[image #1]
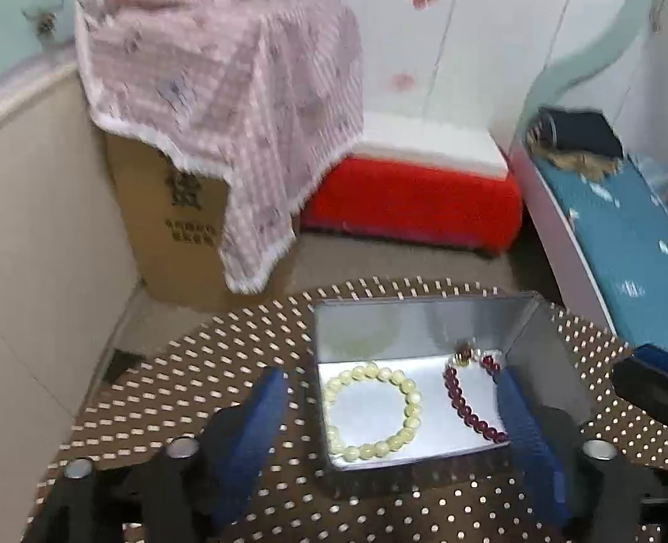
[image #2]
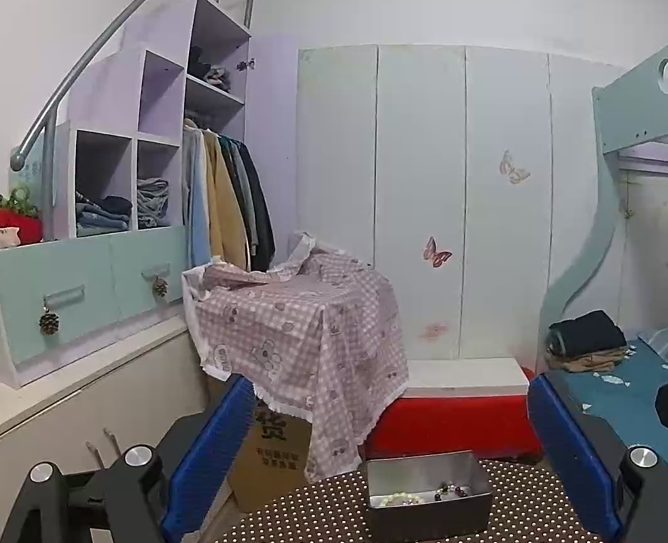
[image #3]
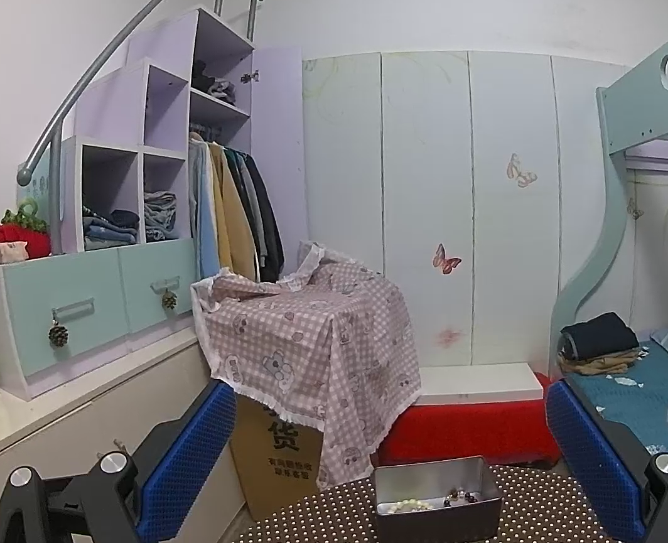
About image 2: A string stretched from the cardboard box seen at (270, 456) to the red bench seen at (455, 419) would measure 73.2 cm.
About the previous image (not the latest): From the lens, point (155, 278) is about 111.7 cm away.
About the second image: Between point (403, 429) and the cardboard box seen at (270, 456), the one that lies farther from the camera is point (403, 429).
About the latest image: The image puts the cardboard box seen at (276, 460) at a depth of 117.8 cm.
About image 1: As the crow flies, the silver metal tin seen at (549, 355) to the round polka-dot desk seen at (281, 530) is 19.1 cm.
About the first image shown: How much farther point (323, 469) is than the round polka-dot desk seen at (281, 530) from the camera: 2.8 cm.
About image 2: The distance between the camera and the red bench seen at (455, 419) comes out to 140.7 cm.
